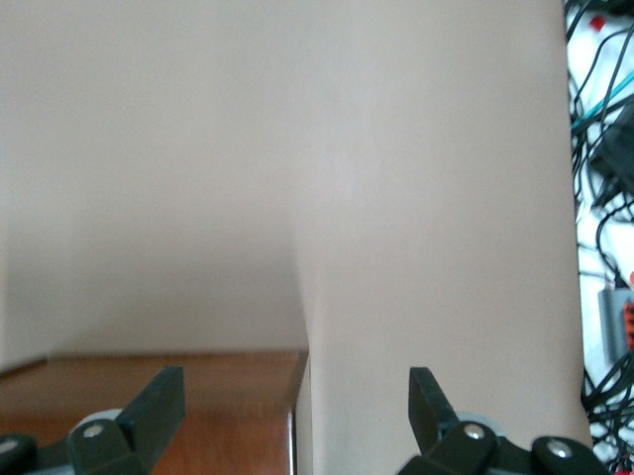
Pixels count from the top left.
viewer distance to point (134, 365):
0.47m.
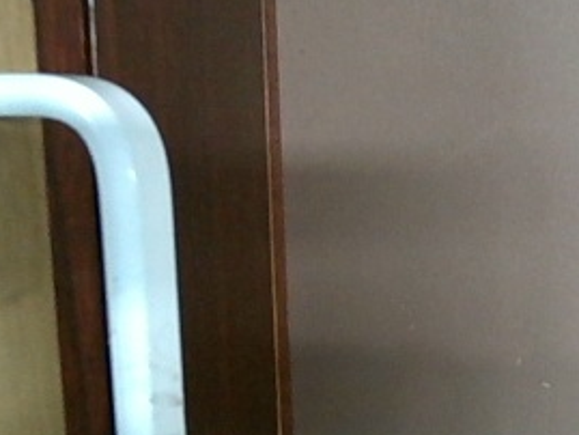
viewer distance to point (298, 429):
0.32m.
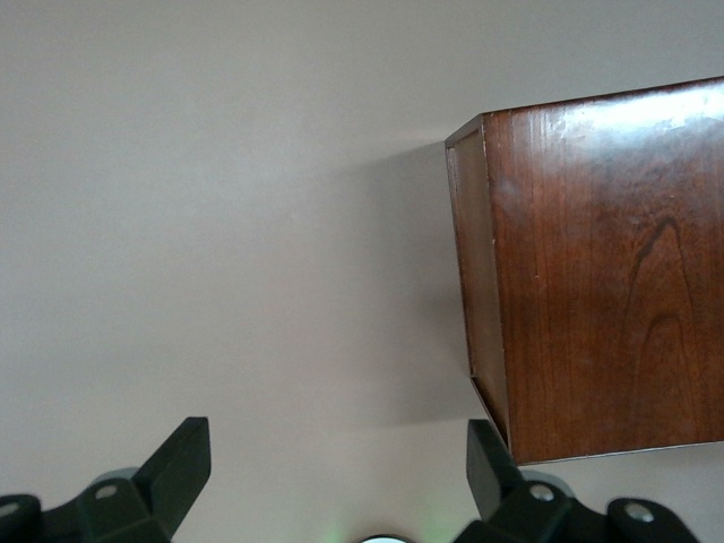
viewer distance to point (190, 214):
0.61m.
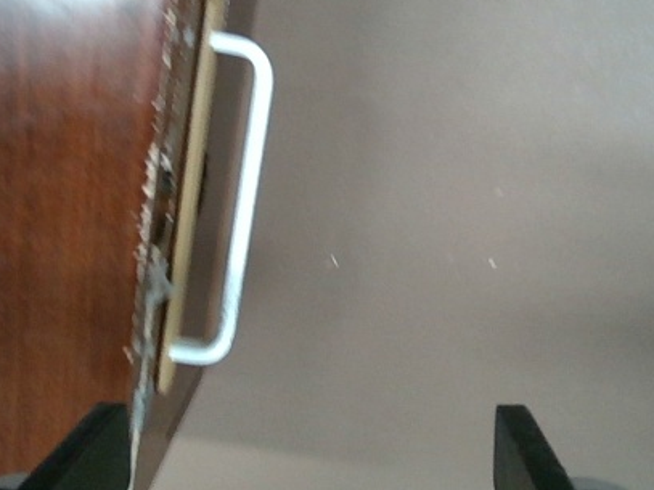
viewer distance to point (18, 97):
0.24m.
